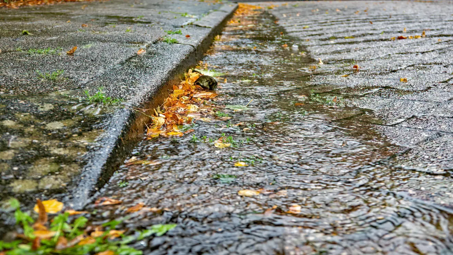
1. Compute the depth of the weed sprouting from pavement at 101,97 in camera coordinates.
133.8 centimeters.
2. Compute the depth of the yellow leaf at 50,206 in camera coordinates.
104.0 centimeters.
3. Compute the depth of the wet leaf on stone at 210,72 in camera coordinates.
199.0 centimeters.
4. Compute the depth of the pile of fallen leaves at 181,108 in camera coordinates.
157.2 centimeters.
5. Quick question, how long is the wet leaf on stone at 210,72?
12.0 centimeters.
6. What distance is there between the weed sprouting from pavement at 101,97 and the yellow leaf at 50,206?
37.5 centimeters.
